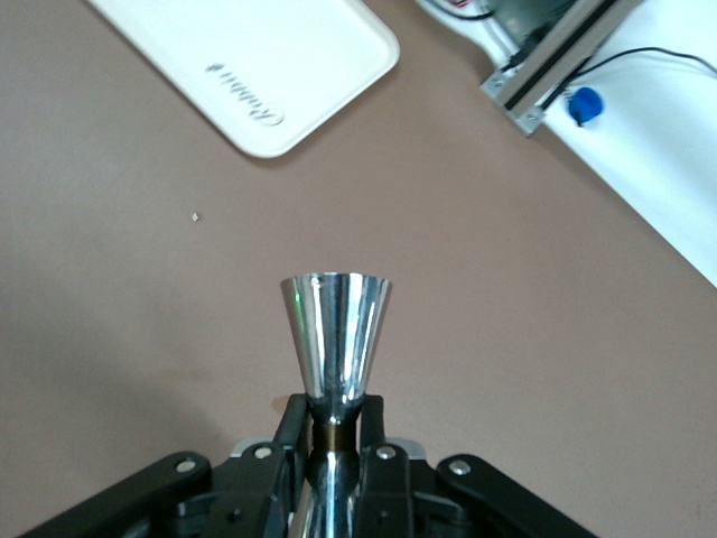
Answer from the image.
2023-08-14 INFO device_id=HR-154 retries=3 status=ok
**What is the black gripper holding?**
a shiny silver jigger

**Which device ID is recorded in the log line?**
HR-154

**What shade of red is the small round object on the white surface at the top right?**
It isn't red; the small round object is blue.

**what is distance between the point at [525, 356] and the silver jigger at [334, 348]**
about 34.4 cm

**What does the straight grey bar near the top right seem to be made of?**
It seems to be made of metal, probably aluminium.

**So how far away from us is the silver jigger at [334, 348] in this picture?**
about 13.9 cm

